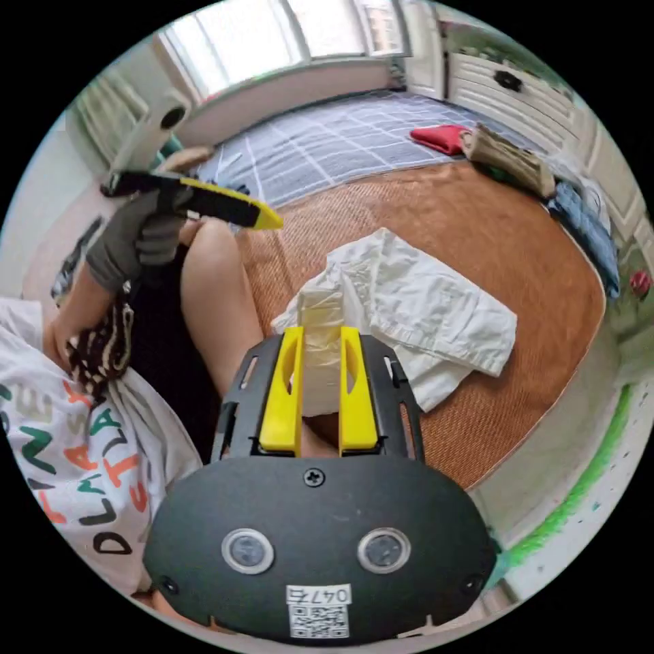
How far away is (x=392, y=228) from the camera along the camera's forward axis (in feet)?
1.07

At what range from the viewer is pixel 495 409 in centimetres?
19.5

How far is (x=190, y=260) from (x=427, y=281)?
1.191ft

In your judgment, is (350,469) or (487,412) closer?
(350,469)

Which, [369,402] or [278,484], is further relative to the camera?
[369,402]

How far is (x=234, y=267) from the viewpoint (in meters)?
0.28

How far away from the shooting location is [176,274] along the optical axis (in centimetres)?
24.4

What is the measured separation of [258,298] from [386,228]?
0.27 meters

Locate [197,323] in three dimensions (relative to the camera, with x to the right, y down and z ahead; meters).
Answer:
(-0.197, -0.014, 0.248)

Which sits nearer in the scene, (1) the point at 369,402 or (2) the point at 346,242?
(1) the point at 369,402

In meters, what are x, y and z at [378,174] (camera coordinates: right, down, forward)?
(0.128, -0.418, 0.396)

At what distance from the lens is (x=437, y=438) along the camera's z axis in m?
0.20

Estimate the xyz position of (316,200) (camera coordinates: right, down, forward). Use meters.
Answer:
(-0.032, -0.315, 0.394)

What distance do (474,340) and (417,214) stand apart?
0.924ft

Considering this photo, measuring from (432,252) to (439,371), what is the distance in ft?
0.68

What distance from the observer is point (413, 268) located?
27.5 cm

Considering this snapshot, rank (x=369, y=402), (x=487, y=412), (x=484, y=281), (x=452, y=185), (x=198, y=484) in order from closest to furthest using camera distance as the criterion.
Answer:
(x=198, y=484) → (x=369, y=402) → (x=487, y=412) → (x=484, y=281) → (x=452, y=185)

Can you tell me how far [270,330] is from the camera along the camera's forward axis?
30.9 centimetres

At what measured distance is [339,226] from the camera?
13.95 inches

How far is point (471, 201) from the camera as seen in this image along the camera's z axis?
321mm

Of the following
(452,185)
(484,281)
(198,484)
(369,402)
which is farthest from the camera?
(452,185)

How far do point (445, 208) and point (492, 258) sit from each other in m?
0.16

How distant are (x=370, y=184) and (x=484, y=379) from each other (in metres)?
0.48
